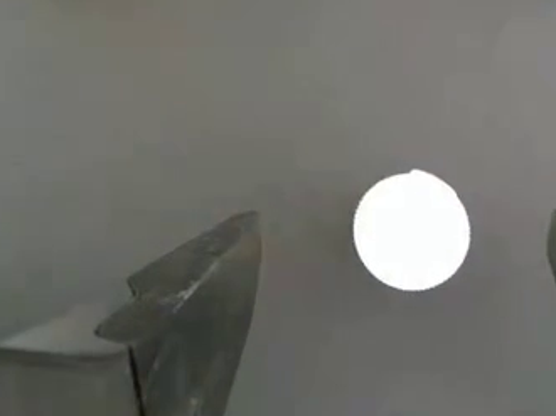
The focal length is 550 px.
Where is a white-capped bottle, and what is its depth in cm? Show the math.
Pixel: (411, 231)
Edges: (384, 178), (438, 285)
Size in pixels = sqrt((438 - 384)^2 + (285 - 178)^2) = 120 px
True size: about 2.7 cm
Distance = focal length * true size / size in pixels = 550 * 2.7 / 120 = 12.4 cm
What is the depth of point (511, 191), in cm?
18.8
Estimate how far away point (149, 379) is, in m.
0.060
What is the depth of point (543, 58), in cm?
19.3
